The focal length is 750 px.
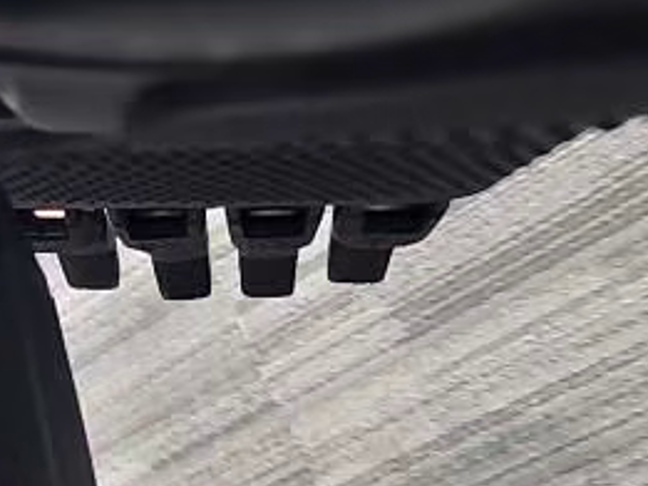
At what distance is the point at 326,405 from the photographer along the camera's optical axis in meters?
0.583

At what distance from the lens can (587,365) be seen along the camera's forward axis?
0.556 meters

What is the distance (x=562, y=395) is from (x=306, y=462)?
189 mm

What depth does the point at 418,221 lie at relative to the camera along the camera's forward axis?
0.109 meters

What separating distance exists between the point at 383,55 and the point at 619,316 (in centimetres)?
55.6

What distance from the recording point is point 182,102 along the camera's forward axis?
0.151ft

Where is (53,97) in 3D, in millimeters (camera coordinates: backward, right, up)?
(-45, -16, 9)

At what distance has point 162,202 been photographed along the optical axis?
67 mm

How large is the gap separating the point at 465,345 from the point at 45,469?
21.41 inches

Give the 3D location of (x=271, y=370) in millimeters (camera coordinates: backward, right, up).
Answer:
(-602, -40, -103)

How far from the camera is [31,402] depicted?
1.96 inches

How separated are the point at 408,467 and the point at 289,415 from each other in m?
0.100

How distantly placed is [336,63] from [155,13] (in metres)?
0.011

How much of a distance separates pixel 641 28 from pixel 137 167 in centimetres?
3.4

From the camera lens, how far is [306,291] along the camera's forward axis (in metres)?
0.616

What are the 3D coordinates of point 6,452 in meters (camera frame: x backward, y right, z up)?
(-0.047, -0.021, -0.014)

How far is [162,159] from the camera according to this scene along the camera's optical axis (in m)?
0.059

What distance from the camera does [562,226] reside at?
59.0 centimetres
